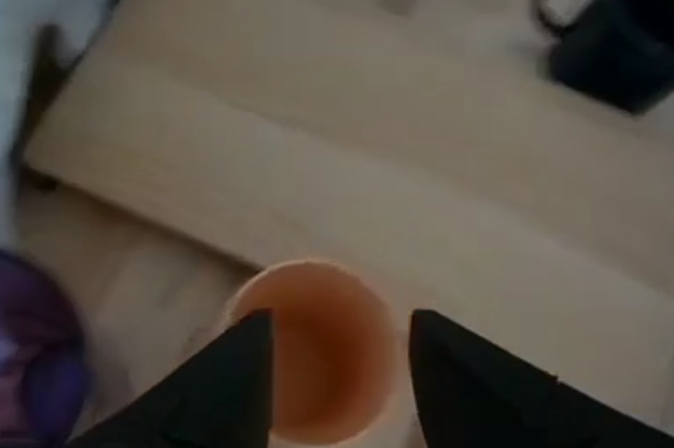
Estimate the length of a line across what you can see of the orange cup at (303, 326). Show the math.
True size ~ 7.8 cm
Edges: (269, 268), (366, 431)
Size in the image = sqrt((366 - 269)**2 + (431 - 268)**2) = 190 px
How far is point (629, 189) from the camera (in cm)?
37.2
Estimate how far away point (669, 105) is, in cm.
44.5
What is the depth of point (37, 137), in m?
0.348
